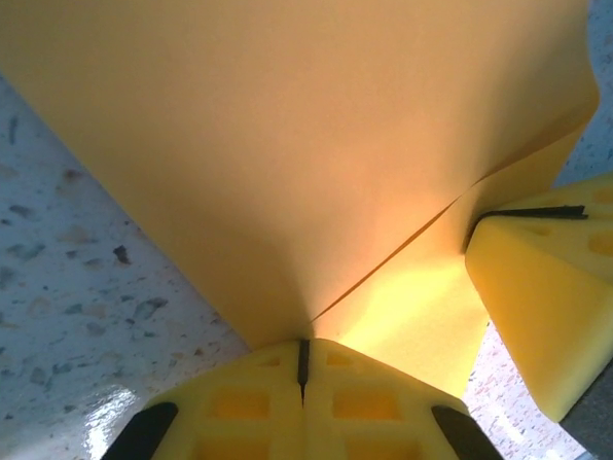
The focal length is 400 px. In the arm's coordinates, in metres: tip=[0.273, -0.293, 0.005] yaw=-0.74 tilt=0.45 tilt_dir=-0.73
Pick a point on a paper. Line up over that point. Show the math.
Paper: at (282, 119)
Where the gripper would land: (302, 359)
Gap right in the picture ~ -0.004 m
Gap up in the picture ~ 0.056 m
Picture right, in the arm's axes = (cos(yaw), sin(yaw)) = (cos(-0.74), sin(-0.74)) = (0.738, -0.674)
Picture up, in the arm's axes = (-sin(yaw), cos(yaw)) = (0.674, 0.738)
Move = gap right * picture right + gap up * picture up = -0.004 * (0.738, -0.674) + 0.056 * (0.674, 0.738) = (0.035, 0.044) m
Target = tip + move = (0.273, -0.293) + (0.035, 0.044) = (0.308, -0.249) m
Distance to move = sqrt(0.035**2 + 0.044**2) = 0.056 m
Lined up to begin with (within 0.02 m)? 0.056 >= 0.02, so no
